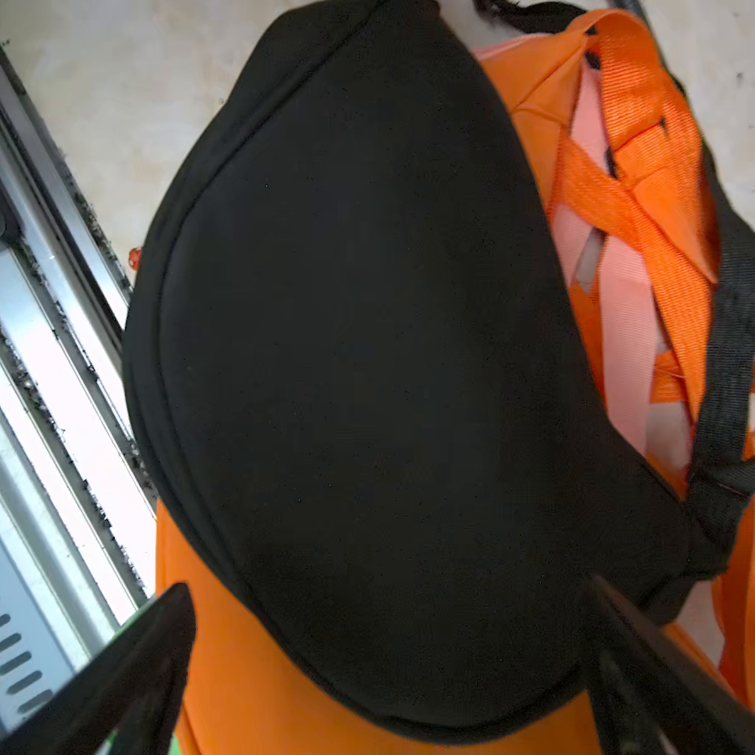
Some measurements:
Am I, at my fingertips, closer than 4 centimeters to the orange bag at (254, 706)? No
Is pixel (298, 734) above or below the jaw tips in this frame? Below
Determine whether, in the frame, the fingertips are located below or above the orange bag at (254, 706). Above
